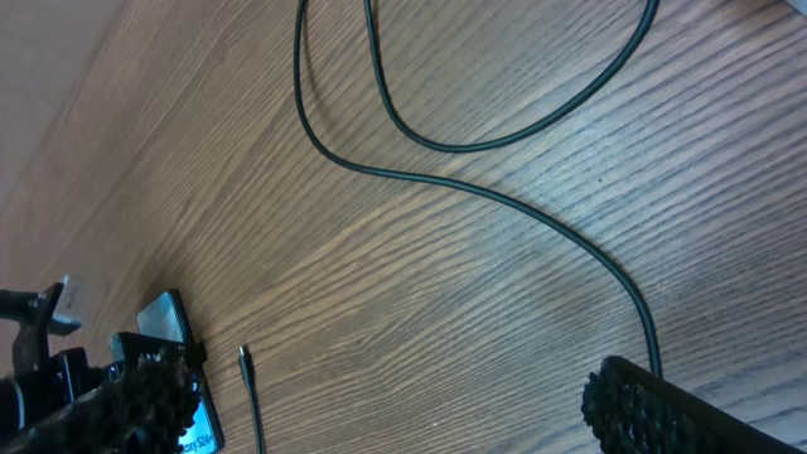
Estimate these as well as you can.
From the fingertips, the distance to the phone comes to 38.0 cm.
